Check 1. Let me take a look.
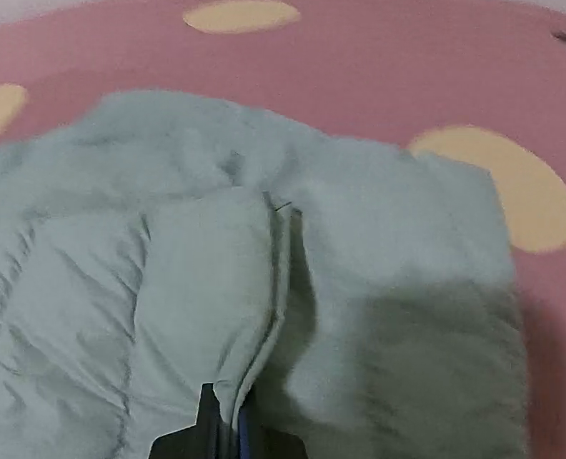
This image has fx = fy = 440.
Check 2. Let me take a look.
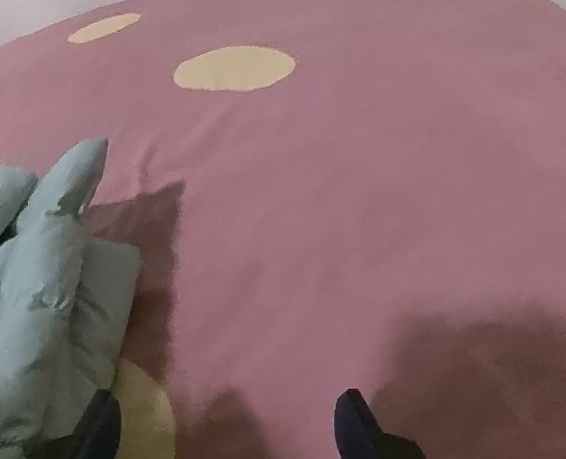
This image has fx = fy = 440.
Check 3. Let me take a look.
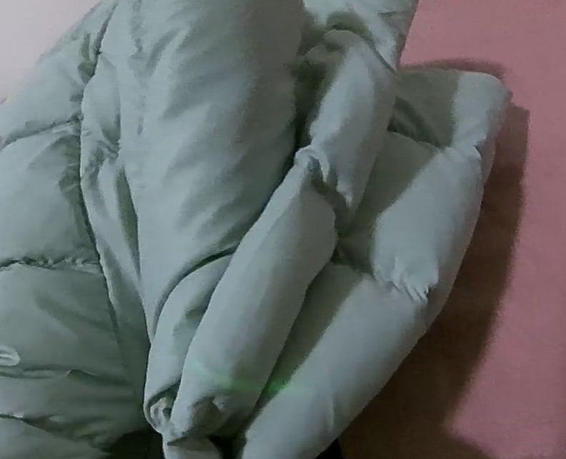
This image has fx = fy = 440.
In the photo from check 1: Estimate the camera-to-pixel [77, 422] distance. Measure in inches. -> About 5.0 inches from the camera.
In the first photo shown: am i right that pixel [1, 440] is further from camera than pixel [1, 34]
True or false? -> False
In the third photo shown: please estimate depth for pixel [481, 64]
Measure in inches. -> Close to 7.1 inches.
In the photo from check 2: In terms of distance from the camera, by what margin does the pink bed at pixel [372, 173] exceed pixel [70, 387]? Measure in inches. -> The pink bed at pixel [372, 173] sits 4.2 inches further back.
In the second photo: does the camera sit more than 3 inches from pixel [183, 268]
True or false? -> True
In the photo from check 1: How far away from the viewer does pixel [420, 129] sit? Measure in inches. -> It's about 10.9 inches away.
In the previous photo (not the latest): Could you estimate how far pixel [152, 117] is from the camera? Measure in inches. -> About 12.2 inches.
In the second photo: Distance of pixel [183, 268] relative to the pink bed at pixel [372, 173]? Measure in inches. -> About 4.5 inches.
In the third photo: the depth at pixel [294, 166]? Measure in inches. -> Somewhere near 4.0 inches.
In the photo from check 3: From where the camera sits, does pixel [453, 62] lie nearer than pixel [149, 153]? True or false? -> False
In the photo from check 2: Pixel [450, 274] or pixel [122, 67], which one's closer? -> Pretty sure it's pixel [450, 274].
